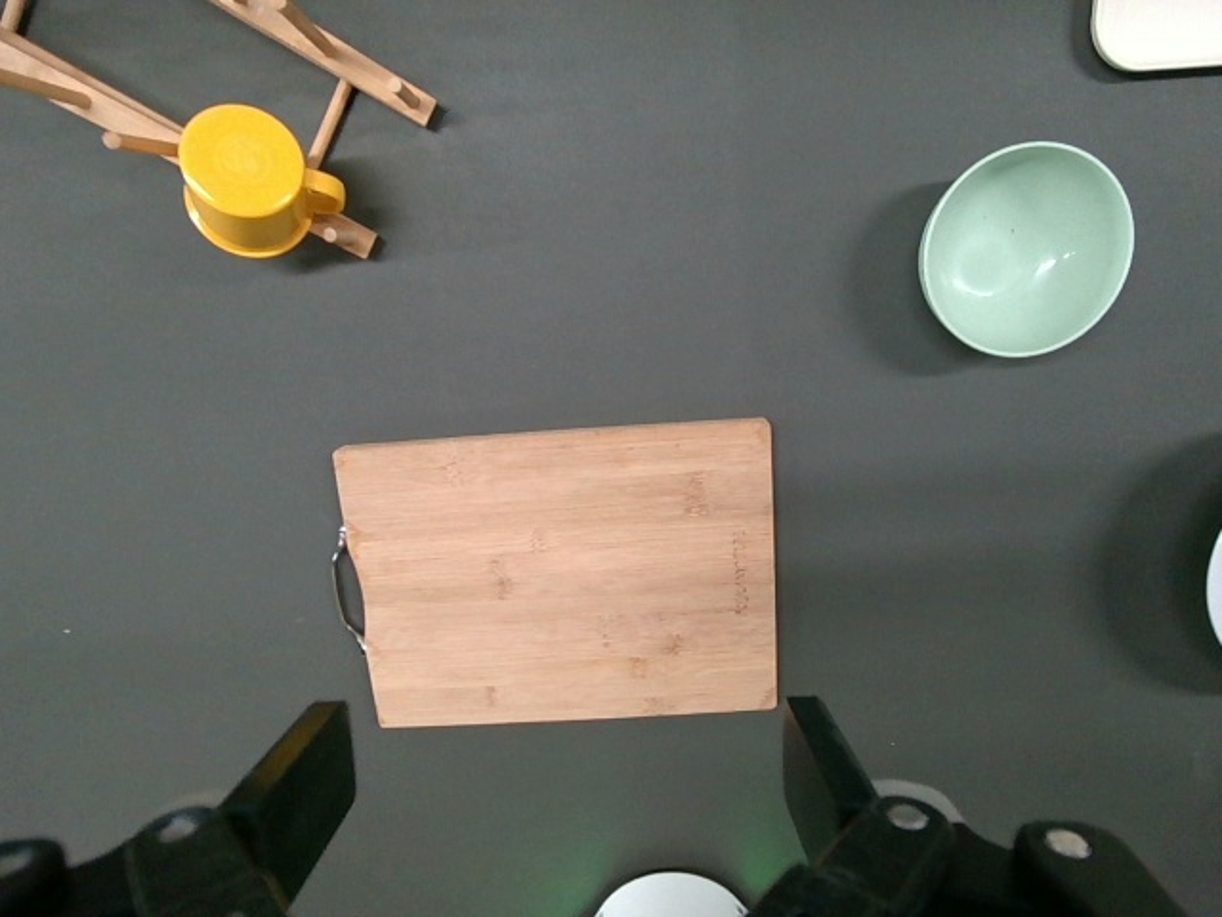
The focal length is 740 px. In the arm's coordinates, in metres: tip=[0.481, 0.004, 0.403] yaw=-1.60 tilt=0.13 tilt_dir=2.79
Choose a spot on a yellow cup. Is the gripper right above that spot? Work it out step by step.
Yellow cup: at (252, 195)
Going straight down, the gripper lands at: (623, 440)
Gap right in the image ~ -0.210 m
Gap up in the image ~ 0.165 m
Image right, in the arm's axes = (cos(yaw), sin(yaw)) = (cos(-1.60), sin(-1.60)) = (-0.029, -1.000)
Image up, in the arm's axes = (-sin(yaw), cos(yaw)) = (1.000, -0.029)
Move = gap right * image right + gap up * image up = -0.210 * (-0.029, -1.000) + 0.165 * (1.000, -0.029) = (0.171, 0.205) m
Target = tip + move = (0.481, 0.004) + (0.171, 0.205) = (0.652, 0.209) m
Length of the move = sqrt(0.171**2 + 0.205**2) = 0.267 m
Lined up (within 0.02 m)? 0.267 >= 0.02, so no
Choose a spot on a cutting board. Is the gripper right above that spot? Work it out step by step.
Cutting board: at (569, 574)
Going straight down, the gripper lands at: (623, 440)
Gap right in the image ~ -0.044 m
Gap up in the image ~ -0.105 m
Image right, in the arm's axes = (cos(yaw), sin(yaw)) = (cos(-1.60), sin(-1.60)) = (-0.029, -1.000)
Image up, in the arm's axes = (-sin(yaw), cos(yaw)) = (1.000, -0.029)
Move = gap right * image right + gap up * image up = -0.044 * (-0.029, -1.000) + (-0.105) * (1.000, -0.029) = (-0.104, 0.047) m
Target = tip + move = (0.481, 0.004) + (-0.104, 0.047) = (0.377, 0.051) m
Length of the move = sqrt((-0.104)**2 + 0.047**2) = 0.114 m
Lined up (within 0.02 m)? 0.114 >= 0.02, so no
